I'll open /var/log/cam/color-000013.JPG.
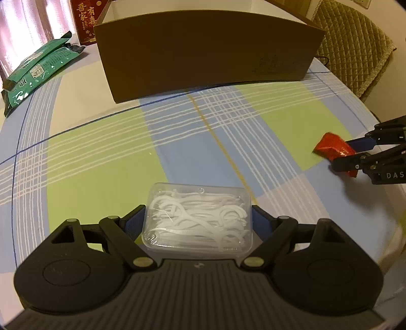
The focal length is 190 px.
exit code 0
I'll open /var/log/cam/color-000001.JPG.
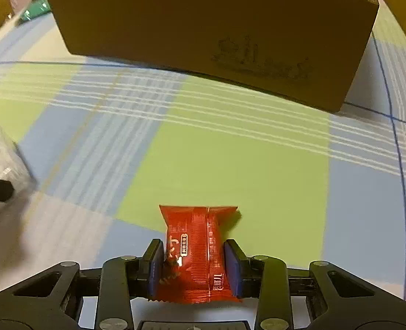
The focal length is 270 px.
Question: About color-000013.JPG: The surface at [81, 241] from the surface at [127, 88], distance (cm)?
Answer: about 20.9 cm

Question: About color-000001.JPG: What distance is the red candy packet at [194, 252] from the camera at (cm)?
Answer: about 12.9 cm

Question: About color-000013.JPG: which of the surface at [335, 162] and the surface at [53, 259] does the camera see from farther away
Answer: the surface at [335, 162]

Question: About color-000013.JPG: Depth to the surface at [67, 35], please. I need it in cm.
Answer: about 31.8 cm

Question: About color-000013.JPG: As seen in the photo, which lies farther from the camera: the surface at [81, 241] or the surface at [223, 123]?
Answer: the surface at [223, 123]

